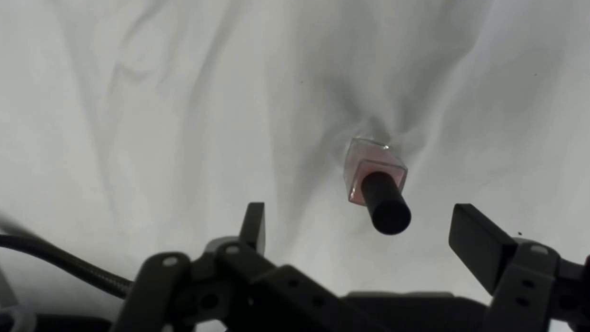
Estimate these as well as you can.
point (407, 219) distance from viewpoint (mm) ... 154
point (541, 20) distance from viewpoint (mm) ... 194
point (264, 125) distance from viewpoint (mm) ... 225
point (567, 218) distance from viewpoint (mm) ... 237
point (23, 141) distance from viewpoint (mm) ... 240
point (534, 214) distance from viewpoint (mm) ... 237
